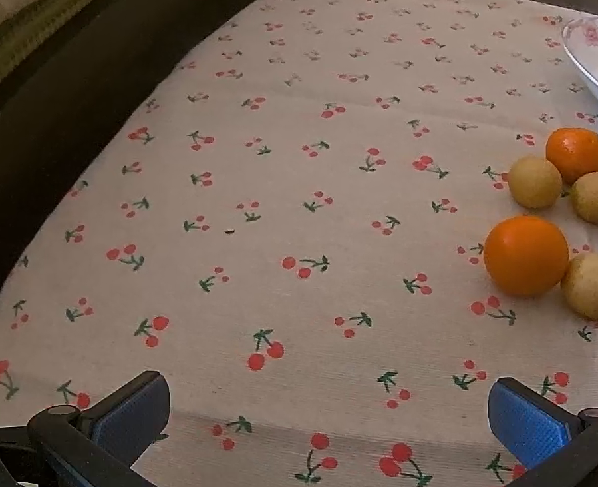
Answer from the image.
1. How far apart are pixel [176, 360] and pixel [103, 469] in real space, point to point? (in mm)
It's about 112 millimetres.
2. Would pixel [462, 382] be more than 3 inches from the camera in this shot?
Yes.
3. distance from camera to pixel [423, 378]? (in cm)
Estimated at 17.8 centimetres.
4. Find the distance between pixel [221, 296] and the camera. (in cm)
Roughly 20.5 centimetres.
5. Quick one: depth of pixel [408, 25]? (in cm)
The camera is 37.5 centimetres from pixel [408, 25].
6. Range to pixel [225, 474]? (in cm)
Estimated at 15.7 centimetres.
